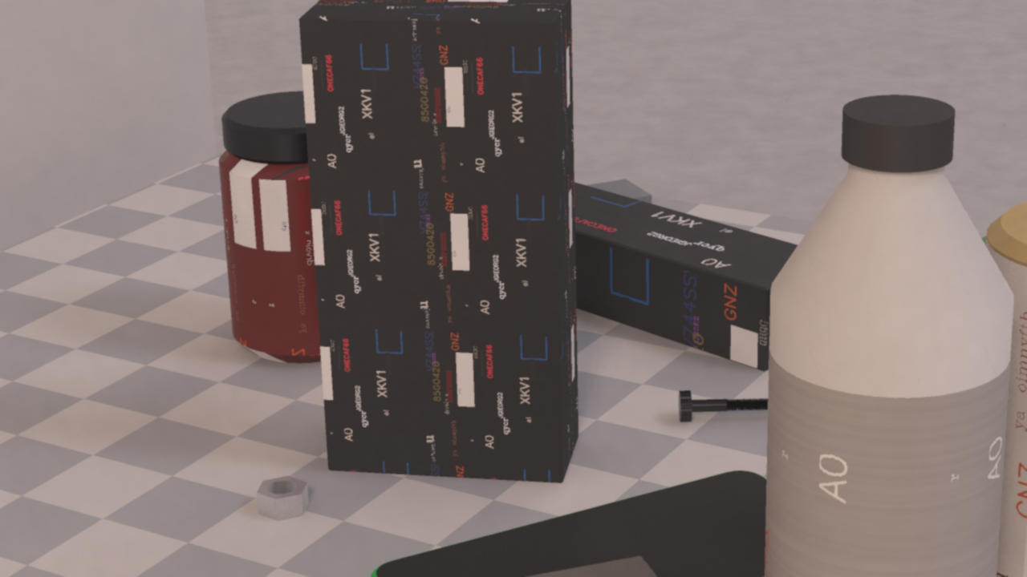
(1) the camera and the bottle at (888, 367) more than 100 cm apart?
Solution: No
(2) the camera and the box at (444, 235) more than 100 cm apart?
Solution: No
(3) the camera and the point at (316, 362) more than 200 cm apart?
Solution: No
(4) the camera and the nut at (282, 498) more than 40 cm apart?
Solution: Yes
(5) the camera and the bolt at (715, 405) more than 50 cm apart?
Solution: Yes
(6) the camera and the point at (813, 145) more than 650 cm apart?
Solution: No
